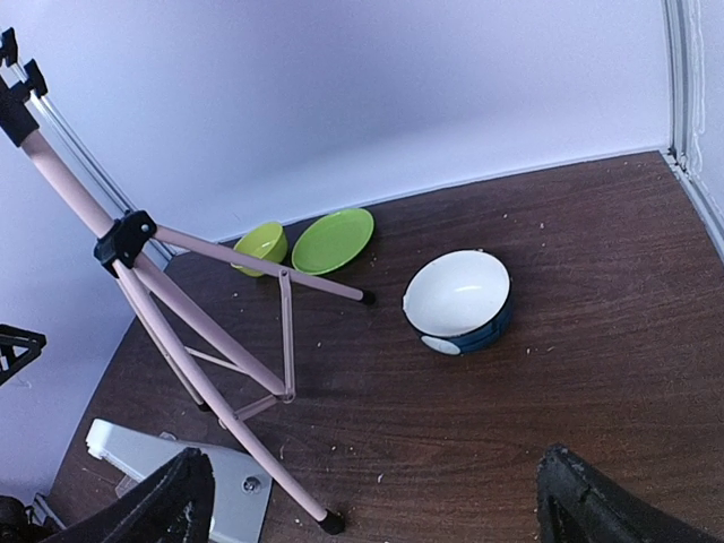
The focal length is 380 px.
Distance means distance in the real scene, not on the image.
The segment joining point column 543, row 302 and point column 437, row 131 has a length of 32.7 centimeters.
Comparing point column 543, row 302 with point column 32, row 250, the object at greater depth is point column 32, row 250.
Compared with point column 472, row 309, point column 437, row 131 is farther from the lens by 18.8 centimeters.
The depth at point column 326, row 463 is 37.4 centimeters.
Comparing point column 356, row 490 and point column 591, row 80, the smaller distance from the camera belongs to point column 356, row 490.
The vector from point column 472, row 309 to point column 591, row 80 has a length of 38.7 centimeters.
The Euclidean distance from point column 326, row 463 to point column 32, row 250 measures 79.0 centimeters.
